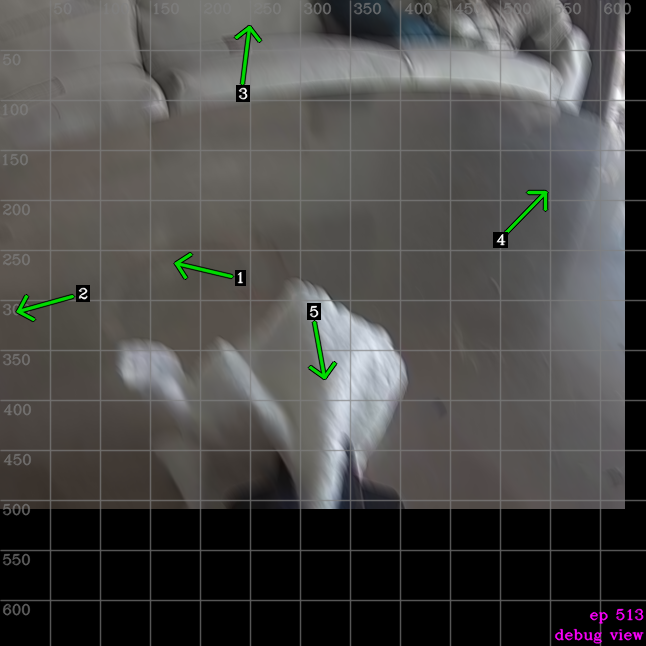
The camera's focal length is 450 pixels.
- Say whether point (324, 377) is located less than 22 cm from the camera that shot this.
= yes
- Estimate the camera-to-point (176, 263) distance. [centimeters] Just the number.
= 23.4
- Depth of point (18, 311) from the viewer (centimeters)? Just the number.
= 20.6
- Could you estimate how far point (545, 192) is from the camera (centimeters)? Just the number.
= 31.7
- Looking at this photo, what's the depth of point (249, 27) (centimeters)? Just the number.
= 157.0
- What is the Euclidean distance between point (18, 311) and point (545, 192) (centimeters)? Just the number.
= 36.3
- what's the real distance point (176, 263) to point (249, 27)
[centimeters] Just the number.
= 161.2
